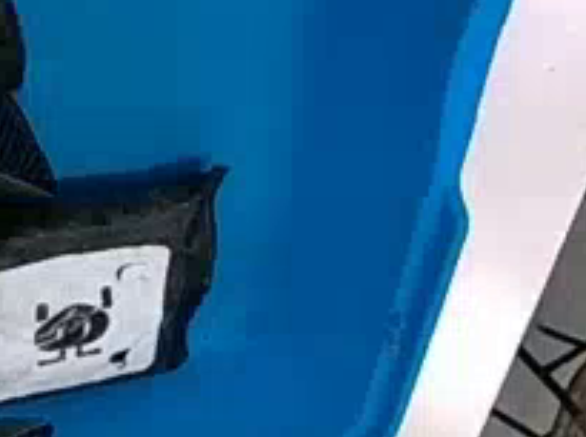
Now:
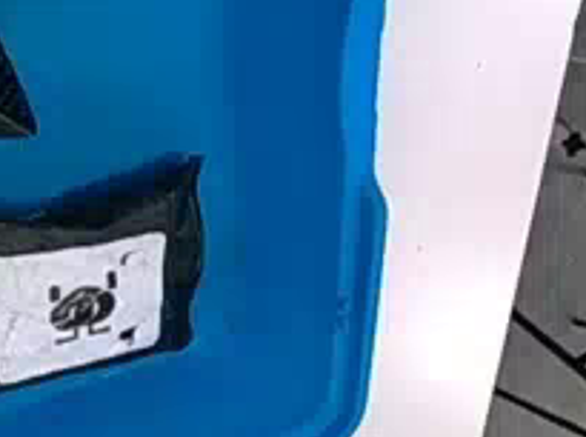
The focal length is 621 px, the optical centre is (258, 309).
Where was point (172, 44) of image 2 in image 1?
[246, 7]
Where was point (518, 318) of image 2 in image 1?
hidden
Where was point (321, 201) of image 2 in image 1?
[392, 209]
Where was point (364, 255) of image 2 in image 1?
[429, 274]
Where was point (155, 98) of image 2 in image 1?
[217, 67]
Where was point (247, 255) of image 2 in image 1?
[286, 252]
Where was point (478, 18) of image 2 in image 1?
[560, 22]
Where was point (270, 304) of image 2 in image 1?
[304, 308]
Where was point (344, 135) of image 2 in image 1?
[436, 141]
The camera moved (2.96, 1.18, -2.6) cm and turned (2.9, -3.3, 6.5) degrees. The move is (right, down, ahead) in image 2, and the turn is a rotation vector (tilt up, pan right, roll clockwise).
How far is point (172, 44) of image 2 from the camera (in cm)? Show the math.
Match in image 1: (246, 7)
Lens distortion: small
Without the rotation = (246, 7) rotated by (-2.9, 3.3, -6.5) degrees = (250, 46)
Disparity in x = 250 - 172 = 78 px
Pixels from centre = 250 - 258 = -8 px
Depth = (focal length * move right - pixels from centre * move ahead) / disparity = (621 * 2.96 - (-8) * (-2.6)) / 78 = (1838.16 - 20.8) / 78 = 1817.36 / 78 = 23.3 cm
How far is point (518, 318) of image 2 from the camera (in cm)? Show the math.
Match in image 1: hidden, so can't triangulate
Depth by eye ≈ 145.5 cm
